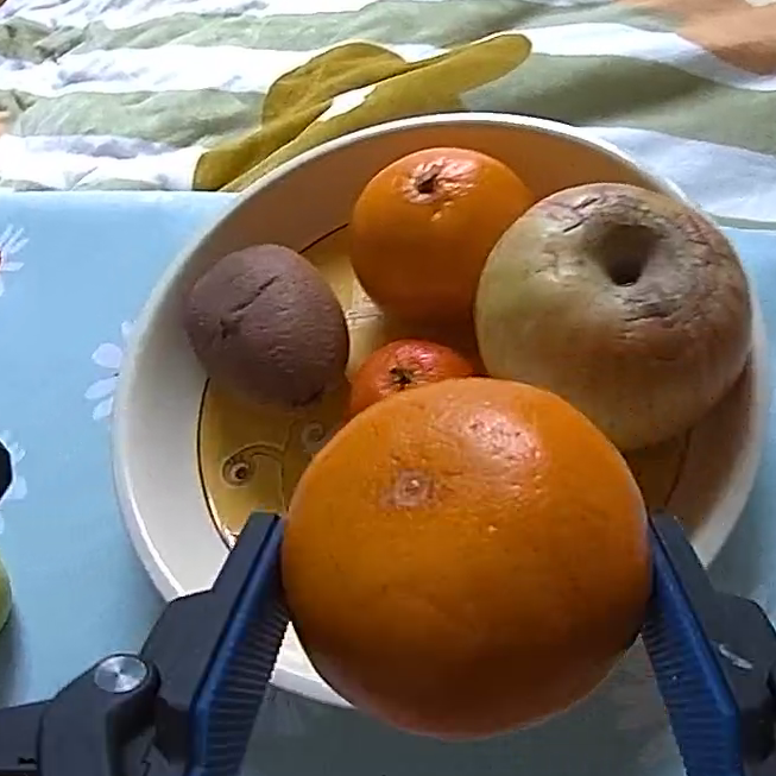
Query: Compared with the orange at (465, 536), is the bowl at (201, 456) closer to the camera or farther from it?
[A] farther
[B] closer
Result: [A] farther
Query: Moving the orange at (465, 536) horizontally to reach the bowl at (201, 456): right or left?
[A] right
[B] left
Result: [B] left
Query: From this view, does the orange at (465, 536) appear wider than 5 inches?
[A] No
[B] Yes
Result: [A] No
